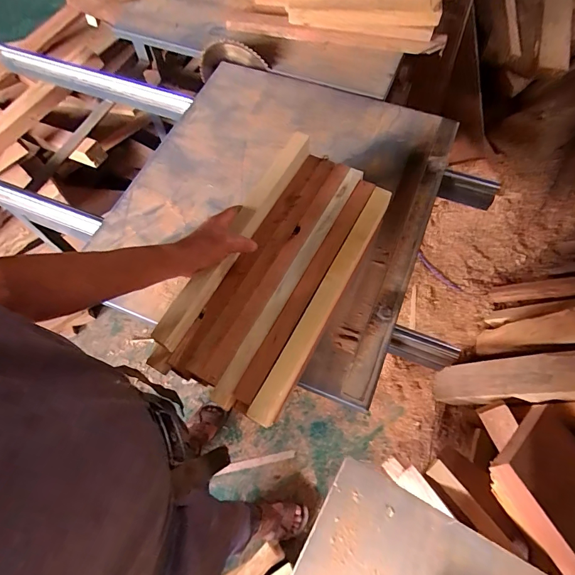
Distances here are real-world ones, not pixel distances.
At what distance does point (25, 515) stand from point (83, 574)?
0.069 metres

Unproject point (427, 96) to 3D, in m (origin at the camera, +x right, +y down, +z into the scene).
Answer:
(0.481, -0.655, 1.310)

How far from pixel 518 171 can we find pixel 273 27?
118.8cm

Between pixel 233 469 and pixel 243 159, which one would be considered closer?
pixel 243 159

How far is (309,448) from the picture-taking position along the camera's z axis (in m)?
1.270

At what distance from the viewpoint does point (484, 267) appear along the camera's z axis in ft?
4.933

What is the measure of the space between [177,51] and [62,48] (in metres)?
1.067

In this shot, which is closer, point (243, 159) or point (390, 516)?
point (390, 516)

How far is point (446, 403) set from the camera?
4.225ft

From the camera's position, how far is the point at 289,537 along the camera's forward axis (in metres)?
1.134

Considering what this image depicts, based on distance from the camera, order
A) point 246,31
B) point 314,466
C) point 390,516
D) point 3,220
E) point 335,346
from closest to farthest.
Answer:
point 390,516
point 335,346
point 246,31
point 314,466
point 3,220

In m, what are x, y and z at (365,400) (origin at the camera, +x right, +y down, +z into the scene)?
(0.129, 0.187, 0.635)

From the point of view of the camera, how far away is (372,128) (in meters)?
0.911

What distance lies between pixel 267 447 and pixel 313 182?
0.941m

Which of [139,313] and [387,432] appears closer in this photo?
[139,313]

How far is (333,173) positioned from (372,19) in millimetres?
558

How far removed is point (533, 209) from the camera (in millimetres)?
1606

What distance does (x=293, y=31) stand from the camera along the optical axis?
1037 millimetres

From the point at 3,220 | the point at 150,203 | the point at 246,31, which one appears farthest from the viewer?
the point at 3,220

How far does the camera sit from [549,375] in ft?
3.295

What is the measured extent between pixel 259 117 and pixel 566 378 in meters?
1.012

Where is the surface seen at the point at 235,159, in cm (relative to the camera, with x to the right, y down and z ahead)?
(-12.2, -29.7, 88.9)

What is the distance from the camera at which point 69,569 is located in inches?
9.92
